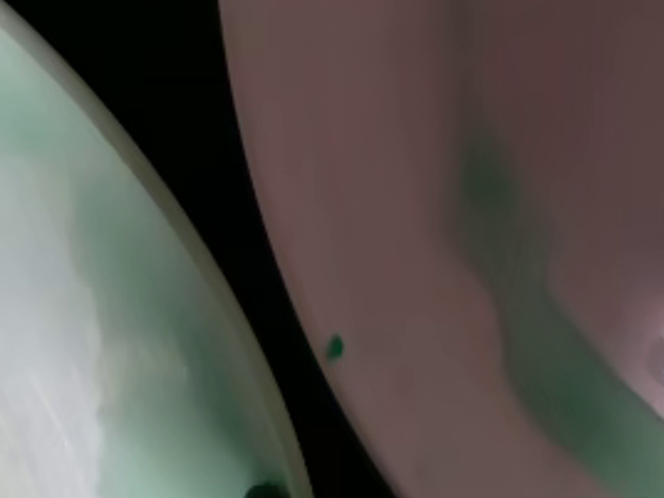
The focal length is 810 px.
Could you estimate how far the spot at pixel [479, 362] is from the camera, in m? 0.087 meters
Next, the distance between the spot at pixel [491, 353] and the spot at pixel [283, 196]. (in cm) 2.8 centimeters
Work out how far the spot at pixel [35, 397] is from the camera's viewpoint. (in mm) 98 millimeters
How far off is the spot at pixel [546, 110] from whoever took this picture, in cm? 8.0 centimeters
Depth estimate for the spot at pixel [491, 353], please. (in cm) 8.7 centimeters
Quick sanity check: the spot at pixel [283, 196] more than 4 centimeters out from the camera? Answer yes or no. yes
